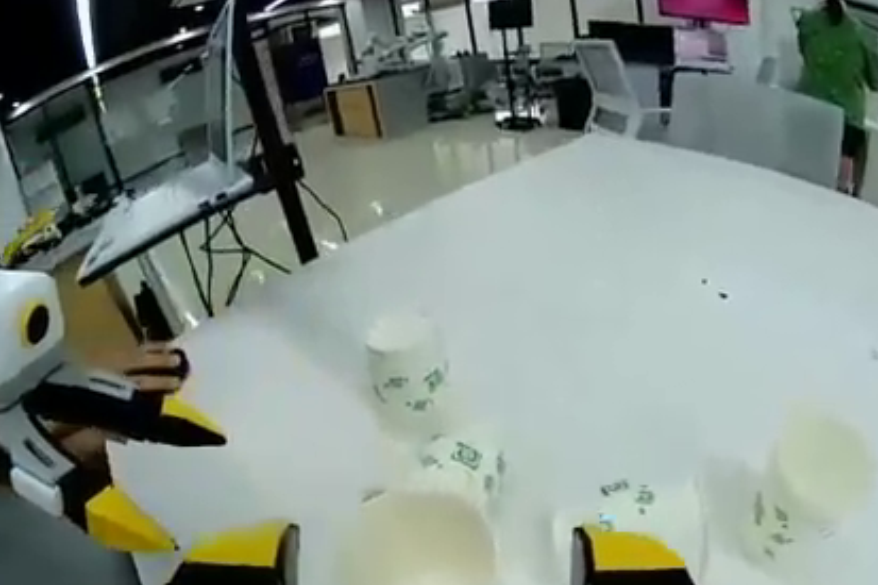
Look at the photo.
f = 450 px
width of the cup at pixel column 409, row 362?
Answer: 58 mm.
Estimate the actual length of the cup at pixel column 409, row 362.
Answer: 98 mm.
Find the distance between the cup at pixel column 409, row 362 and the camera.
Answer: 317 mm.
